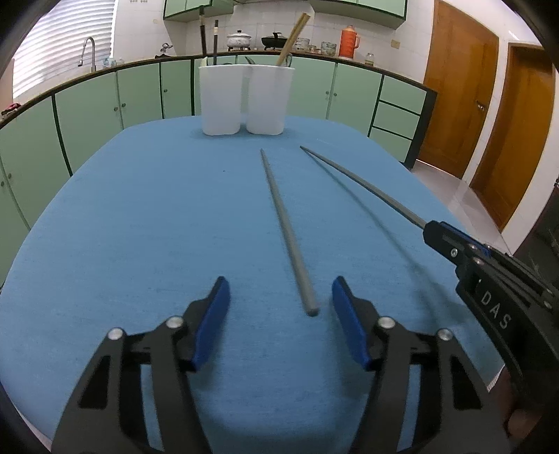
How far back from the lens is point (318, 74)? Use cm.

Estimated at 135.6 cm.

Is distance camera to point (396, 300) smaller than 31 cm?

Yes

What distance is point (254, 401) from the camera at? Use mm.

Somewhere near 81 mm.

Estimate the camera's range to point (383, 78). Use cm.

The camera is 121.5 cm from point (383, 78).

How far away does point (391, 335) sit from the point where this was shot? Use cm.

Roughly 6.7 cm.

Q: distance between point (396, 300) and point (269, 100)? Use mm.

It's about 330 mm.

